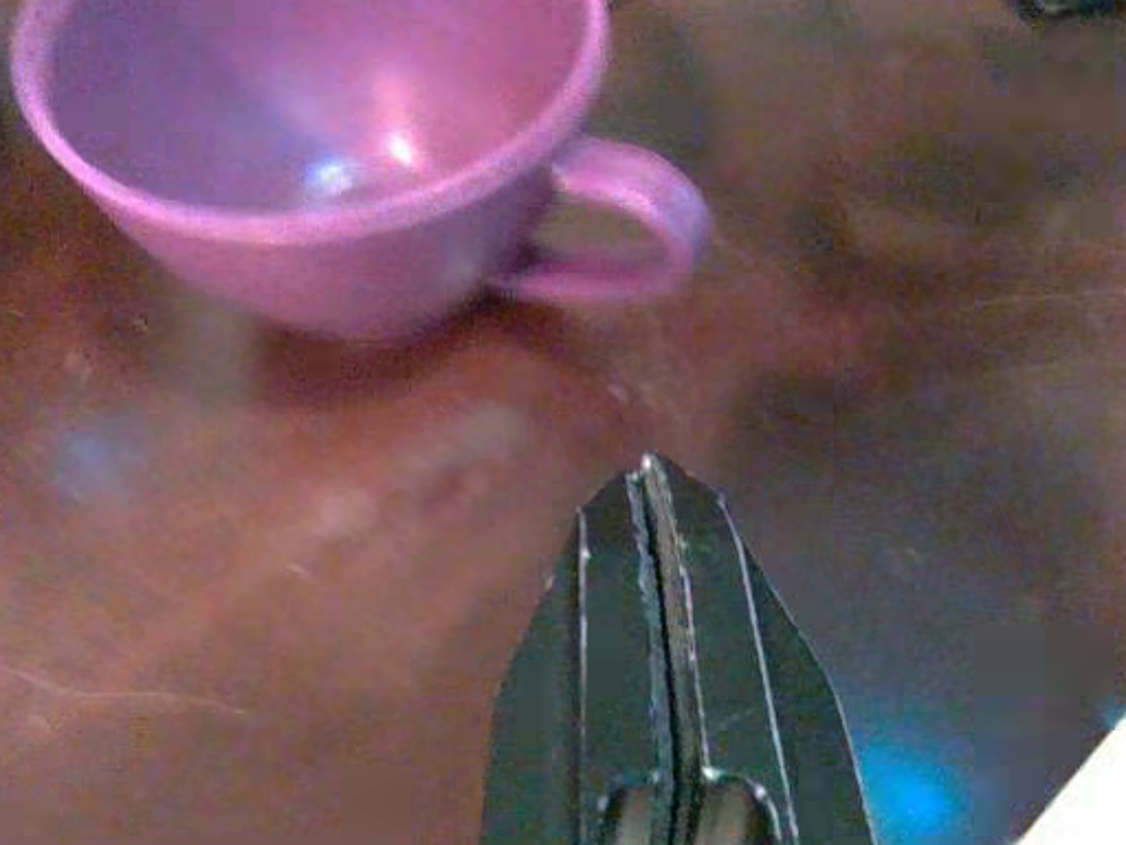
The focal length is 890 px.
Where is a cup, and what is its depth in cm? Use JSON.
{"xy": [322, 95], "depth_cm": 20.7}
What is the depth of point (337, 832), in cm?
15.0
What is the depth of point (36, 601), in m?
0.168
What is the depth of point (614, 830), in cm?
6.6
